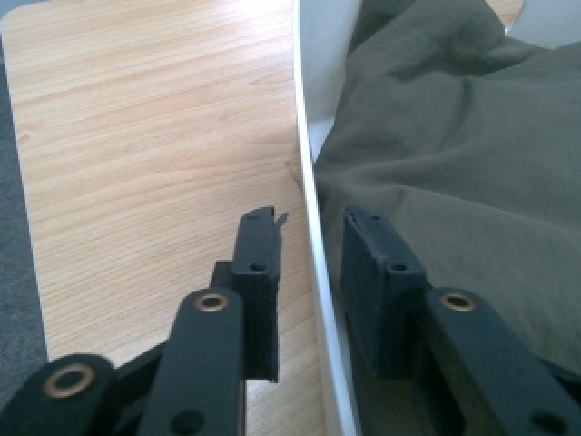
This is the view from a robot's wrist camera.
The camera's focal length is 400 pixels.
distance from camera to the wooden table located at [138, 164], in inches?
9.4

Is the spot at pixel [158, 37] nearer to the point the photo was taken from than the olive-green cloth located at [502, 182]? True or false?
false

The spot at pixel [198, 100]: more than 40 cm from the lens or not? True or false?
false

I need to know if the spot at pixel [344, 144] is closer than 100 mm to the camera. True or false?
false

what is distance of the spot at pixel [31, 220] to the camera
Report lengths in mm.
211

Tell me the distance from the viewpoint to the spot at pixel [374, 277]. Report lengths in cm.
8.1

